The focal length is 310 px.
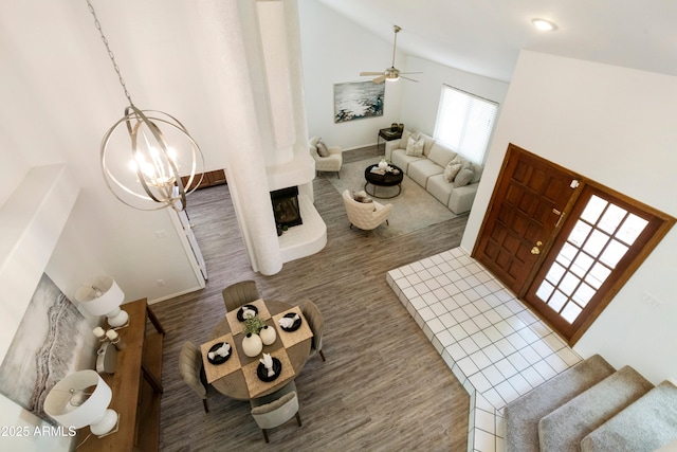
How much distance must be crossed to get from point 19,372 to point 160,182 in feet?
6.48

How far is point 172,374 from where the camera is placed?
13.9 ft

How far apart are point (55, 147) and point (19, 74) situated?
0.75m

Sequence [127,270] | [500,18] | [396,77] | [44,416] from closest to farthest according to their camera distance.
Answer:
[44,416] → [500,18] → [127,270] → [396,77]

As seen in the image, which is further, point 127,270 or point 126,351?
point 127,270

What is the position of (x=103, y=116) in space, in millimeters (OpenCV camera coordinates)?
(-2716, -1257, 3613)

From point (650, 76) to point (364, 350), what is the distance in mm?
4316

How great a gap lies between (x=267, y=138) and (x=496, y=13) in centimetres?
340

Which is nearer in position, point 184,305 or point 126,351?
point 126,351

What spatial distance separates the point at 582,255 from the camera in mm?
3936

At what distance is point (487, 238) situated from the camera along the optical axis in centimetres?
530

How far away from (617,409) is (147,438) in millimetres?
5075

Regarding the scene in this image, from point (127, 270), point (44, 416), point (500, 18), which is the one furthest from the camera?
point (127, 270)

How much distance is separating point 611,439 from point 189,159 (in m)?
5.61

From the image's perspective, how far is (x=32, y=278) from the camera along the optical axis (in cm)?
250

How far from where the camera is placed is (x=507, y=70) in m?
5.16

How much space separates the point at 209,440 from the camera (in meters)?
3.61

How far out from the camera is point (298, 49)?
5.16m

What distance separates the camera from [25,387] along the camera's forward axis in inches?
99.4

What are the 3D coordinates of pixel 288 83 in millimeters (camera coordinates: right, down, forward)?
(-726, -2063, 4523)

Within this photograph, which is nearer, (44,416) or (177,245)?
(44,416)

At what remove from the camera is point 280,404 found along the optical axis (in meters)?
3.19

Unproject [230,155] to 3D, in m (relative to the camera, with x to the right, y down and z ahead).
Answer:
(-1.53, -1.00, 4.41)
